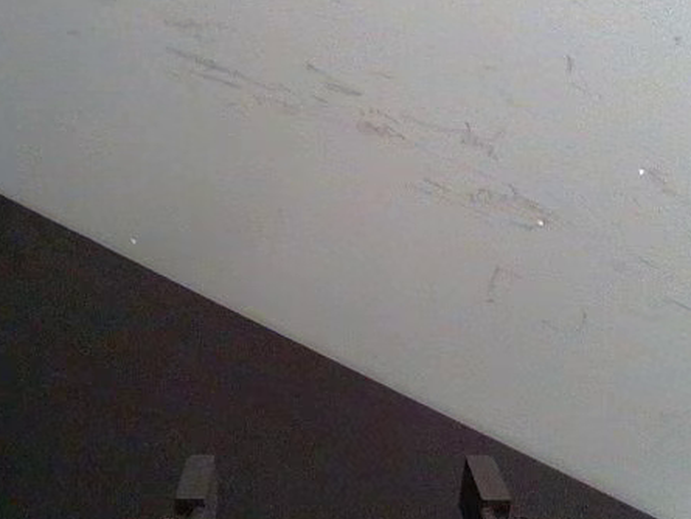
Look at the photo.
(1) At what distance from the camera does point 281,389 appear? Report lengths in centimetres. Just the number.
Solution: 39.3
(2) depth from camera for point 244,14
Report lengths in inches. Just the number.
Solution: 15.5
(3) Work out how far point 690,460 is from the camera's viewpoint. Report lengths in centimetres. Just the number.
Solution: 42.0
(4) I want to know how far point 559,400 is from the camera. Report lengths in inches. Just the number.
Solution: 16.8
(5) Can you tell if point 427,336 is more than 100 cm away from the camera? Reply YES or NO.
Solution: NO
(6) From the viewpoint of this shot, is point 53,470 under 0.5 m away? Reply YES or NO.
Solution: YES
